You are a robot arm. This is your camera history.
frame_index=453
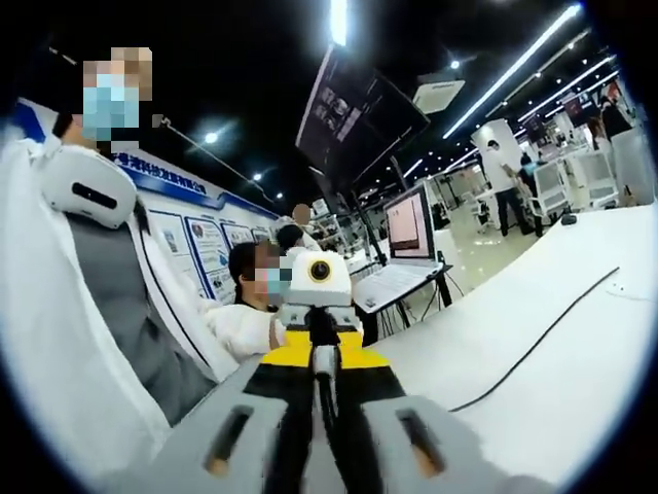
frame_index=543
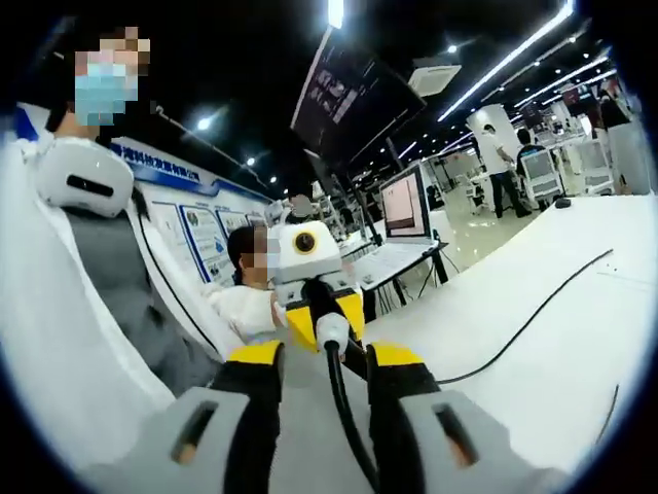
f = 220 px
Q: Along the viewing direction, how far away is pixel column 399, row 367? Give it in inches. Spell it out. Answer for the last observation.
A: three inches
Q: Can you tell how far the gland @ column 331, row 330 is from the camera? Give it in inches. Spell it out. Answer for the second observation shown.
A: five inches
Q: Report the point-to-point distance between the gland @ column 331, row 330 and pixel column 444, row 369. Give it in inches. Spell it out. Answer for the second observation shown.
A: thirteen inches
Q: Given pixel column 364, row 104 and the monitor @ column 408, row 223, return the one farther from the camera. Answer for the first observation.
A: the monitor @ column 408, row 223
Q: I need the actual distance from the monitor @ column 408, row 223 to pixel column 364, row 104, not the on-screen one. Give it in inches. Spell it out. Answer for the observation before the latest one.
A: sixteen inches
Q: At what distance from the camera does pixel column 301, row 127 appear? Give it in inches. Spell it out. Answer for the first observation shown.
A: thirty-four inches
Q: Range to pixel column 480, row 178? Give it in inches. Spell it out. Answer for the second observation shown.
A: one hundred twenty-three inches
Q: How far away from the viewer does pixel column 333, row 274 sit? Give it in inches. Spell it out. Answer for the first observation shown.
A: ten inches
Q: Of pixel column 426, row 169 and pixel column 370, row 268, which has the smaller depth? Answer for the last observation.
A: pixel column 370, row 268
